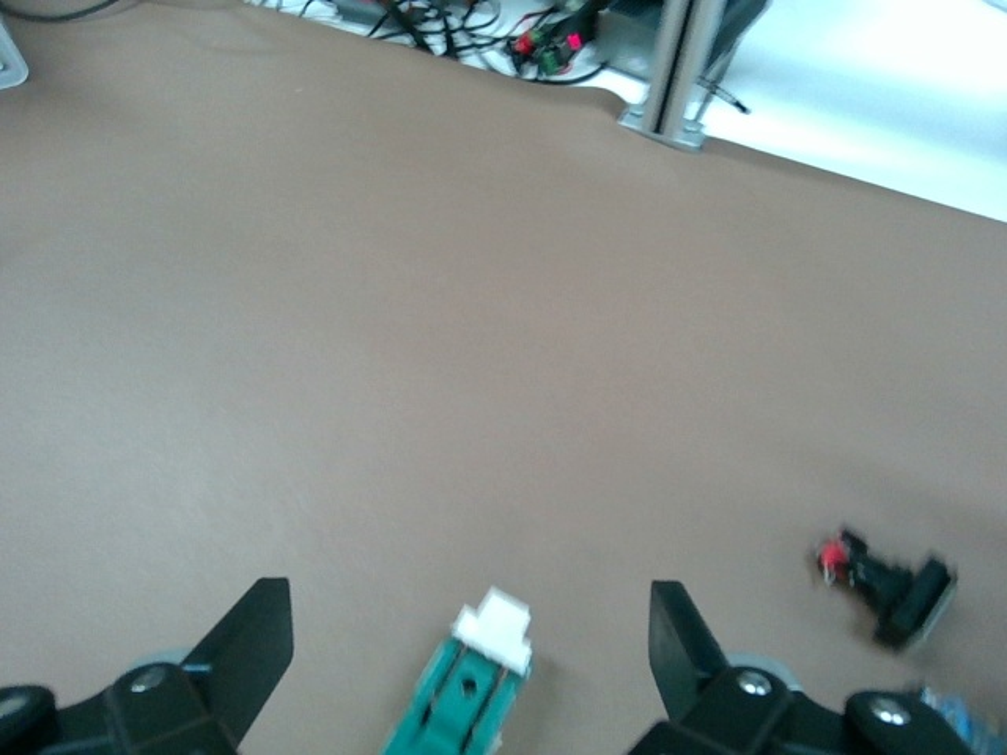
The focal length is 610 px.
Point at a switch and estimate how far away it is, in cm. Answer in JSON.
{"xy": [468, 702], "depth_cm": 27.7}
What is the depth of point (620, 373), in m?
0.438
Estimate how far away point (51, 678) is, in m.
0.317
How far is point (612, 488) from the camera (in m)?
0.389
